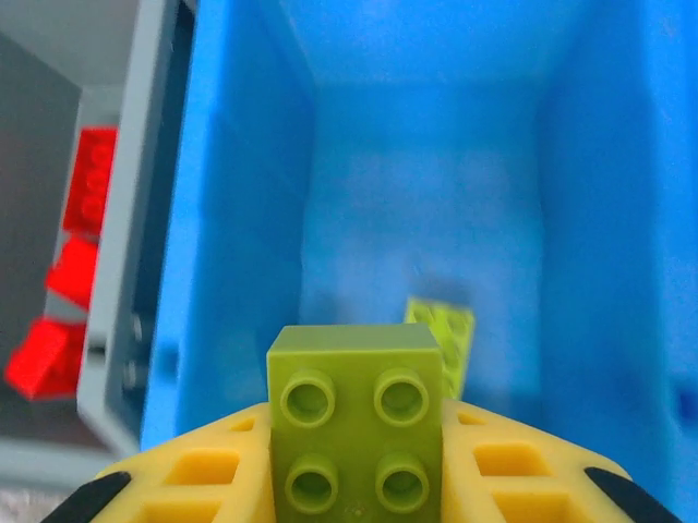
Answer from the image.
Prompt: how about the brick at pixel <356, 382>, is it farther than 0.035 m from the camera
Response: Yes.

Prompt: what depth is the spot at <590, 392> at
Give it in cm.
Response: Its depth is about 14.8 cm.

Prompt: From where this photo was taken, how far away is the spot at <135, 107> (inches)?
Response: Roughly 5.5 in from the viewpoint.

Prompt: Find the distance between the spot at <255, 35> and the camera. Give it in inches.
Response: Its depth is about 6.6 in.

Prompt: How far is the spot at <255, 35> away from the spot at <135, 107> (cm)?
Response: That's roughly 5.9 cm.

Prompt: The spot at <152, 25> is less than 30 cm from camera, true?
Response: Yes.

